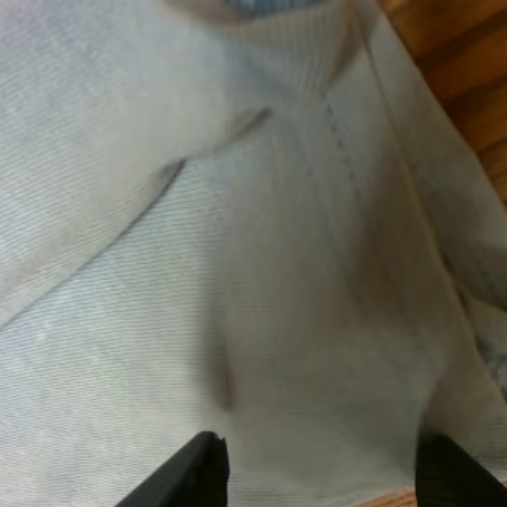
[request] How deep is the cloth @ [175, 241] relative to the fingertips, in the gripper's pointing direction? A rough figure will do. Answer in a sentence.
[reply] The approach-axis offset between the TCP and the cloth @ [175, 241] is 2 cm.
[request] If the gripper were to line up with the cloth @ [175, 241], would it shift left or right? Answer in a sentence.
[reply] For alignment with the cloth @ [175, 241], the direction of travel is left.
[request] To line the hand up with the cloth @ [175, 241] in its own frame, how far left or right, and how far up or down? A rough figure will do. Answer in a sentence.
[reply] The alignment correction needed for the cloth @ [175, 241] in the tool frame is 3 cm to the left and 4 cm up.
